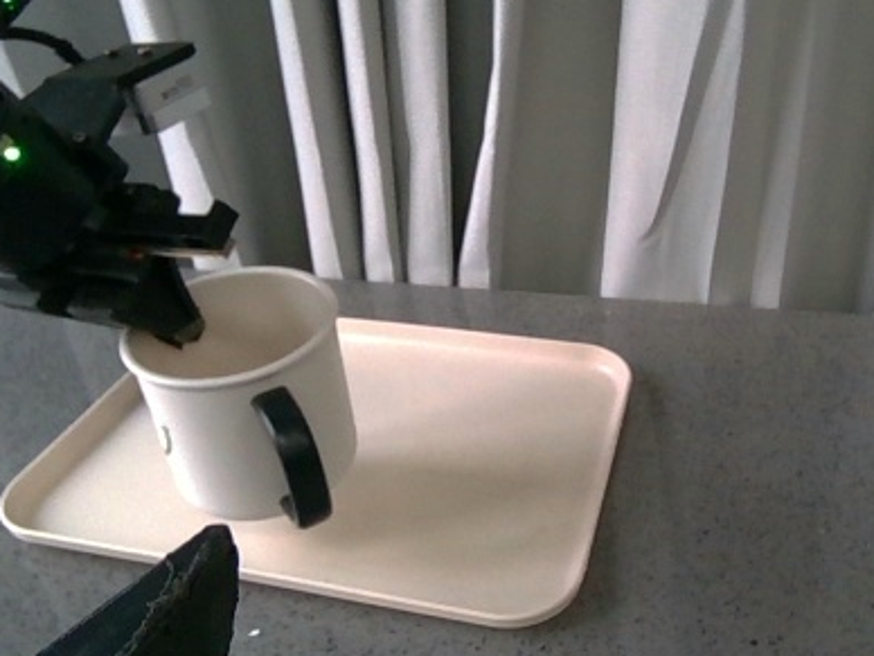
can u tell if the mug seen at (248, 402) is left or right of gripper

left

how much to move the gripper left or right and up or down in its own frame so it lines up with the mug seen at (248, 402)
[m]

left by 0.127 m / down by 0.132 m

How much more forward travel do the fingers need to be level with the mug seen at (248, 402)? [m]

0.234 m

